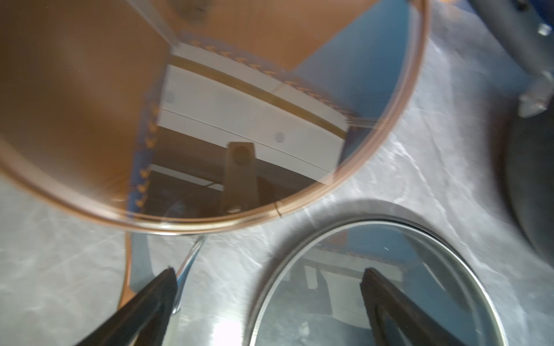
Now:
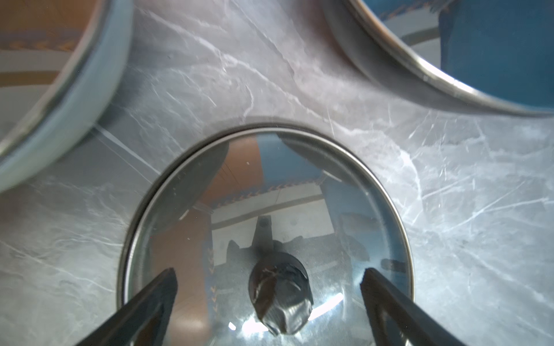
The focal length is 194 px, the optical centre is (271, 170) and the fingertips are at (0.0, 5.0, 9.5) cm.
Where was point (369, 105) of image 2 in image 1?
[503, 247]
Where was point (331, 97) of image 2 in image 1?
[472, 223]
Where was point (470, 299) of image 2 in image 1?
out of view
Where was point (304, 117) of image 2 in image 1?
[444, 230]
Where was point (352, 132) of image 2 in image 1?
[481, 265]
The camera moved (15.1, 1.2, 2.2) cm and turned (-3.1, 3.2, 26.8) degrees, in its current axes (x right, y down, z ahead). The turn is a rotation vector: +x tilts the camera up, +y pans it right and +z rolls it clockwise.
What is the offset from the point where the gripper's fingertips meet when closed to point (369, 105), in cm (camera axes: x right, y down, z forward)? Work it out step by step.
Match in image 1: (503, 247)
Lens distortion: small
With the camera's turn undone = (503, 247) rotated by (3.1, -3.2, -26.8) degrees = (484, 129)
Disparity in x = 484 − 369 = 115 px
Pixels from centre = 484 − 271 = 213 px
Depth = (focal length × move right − pixels from centre × move ahead) ÷ disparity = (194 × 15.1 − 213 × 2.2) ÷ 115 = (2929.4 − 468.6) ÷ 115 = 2460.8 ÷ 115 = 21.4 cm
Right of the camera ≈ 10.9 cm
Down from the camera ≈ -6.8 cm
Offset = (right, down, depth) − fingertips = (10.9, -6.8, 21.4) − (0.0, 5.0, 9.5) = (10.9, -11.8, 11.9) cm
If I closed now, would that point be between the fingertips? no
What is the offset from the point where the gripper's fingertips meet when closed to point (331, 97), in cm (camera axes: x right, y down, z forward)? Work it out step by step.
Match in image 1: (472, 223)
Lens distortion: small
With the camera's turn undone = (472, 223) rotated by (3.1, -3.2, -26.8) degrees = (451, 122)
Disparity in x = 451 − 331 = 120 px
Pixels from centre = 451 − 271 = 180 px
Depth = (focal length × move right − pixels from centre × move ahead) ÷ disparity = (194 × 15.1 − 180 × 2.2) ÷ 120 = (2929.4 − 396) ÷ 120 = 2533.4 ÷ 120 = 21.1 cm
Right of the camera ≈ 6.6 cm
Down from the camera ≈ -7.4 cm
Offset = (right, down, depth) − fingertips = (6.6, -7.4, 21.1) − (0.0, 5.0, 9.5) = (6.6, -12.4, 11.6) cm
If I closed now, would that point be between the fingertips? no
